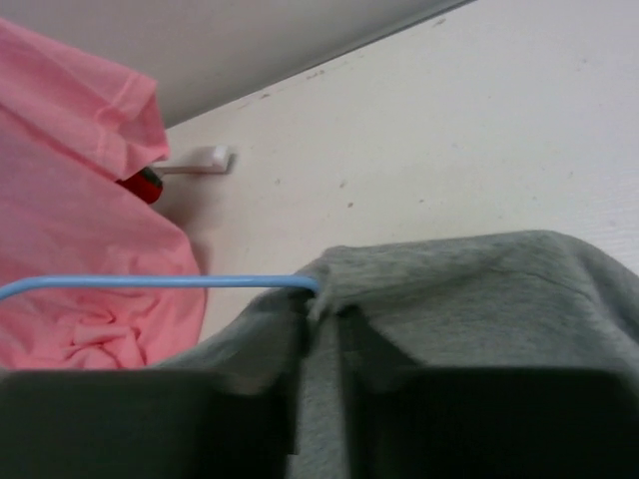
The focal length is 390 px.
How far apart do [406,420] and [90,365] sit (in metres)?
0.504

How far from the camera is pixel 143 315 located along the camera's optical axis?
0.469 metres

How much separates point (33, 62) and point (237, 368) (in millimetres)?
344

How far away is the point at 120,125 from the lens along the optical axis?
356mm

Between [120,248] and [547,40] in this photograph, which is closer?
[547,40]

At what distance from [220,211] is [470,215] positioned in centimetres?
29.7

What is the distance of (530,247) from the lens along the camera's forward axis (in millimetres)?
210

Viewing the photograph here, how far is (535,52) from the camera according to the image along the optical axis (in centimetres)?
32.6

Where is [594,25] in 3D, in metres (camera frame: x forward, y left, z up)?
(0.307, -0.213, 0.171)

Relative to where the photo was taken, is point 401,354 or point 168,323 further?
point 168,323

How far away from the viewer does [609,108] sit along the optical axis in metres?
0.277

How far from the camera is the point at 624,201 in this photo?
0.823ft

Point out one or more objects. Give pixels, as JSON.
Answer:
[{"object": "fabric", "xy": [359, 274]}, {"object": "grey t-shirt", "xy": [324, 314]}]

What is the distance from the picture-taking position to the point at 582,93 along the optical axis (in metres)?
0.291

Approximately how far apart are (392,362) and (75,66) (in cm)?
36.4

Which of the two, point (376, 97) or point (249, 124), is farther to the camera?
point (249, 124)

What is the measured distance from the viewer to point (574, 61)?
30.4cm

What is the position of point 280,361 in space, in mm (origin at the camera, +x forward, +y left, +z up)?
(83, 9, -25)
